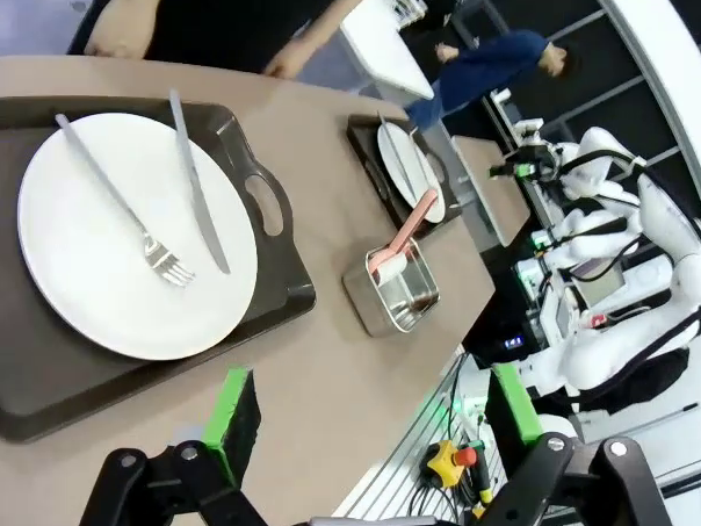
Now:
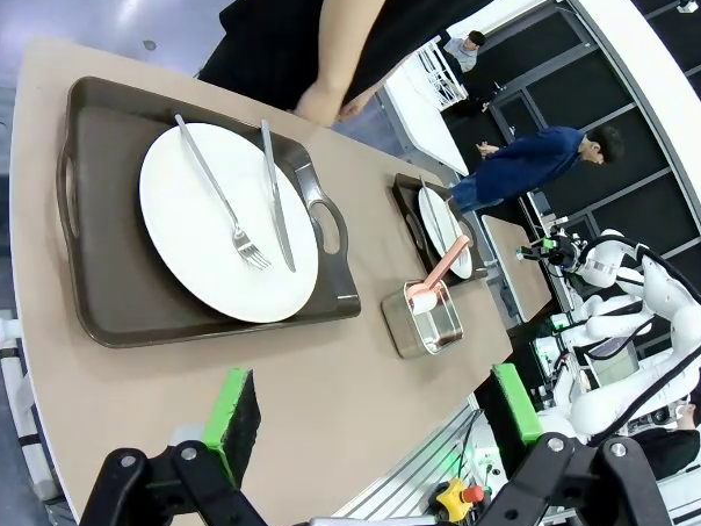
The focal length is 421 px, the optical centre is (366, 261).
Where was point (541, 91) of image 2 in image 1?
[505, 0]
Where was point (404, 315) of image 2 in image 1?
[369, 292]
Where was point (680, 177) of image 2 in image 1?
[655, 85]
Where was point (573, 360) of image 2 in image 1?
[558, 279]
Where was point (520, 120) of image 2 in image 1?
[484, 30]
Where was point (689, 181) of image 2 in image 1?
[665, 90]
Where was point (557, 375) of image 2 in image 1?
[543, 298]
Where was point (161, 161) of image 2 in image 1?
[44, 180]
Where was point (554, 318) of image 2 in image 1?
[534, 236]
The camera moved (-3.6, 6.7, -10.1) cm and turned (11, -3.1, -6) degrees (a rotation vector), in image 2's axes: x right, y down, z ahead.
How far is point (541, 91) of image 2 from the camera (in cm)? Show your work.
Same point in image 1: (505, 0)
Lens distortion: too large to triangulate
Depth by eye ≈ 410.9 cm
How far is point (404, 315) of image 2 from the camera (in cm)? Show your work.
Same point in image 1: (369, 292)
Lens distortion: small
Without the rotation = (369, 292) rotated by (-11, 3.1, 6) degrees = (385, 377)
Disparity in y = 377 - 315 = 62 px
Pixels from centre = 377 - 261 = 116 px
Depth = (focal length × move down - pixels from centre × move ahead) / disparity = (421 × 6.7 - 116 × (-10.1)) / 62 = (2820.7 - (-1171.6)) / 62 = 3992.3 / 62 = 64.4 cm
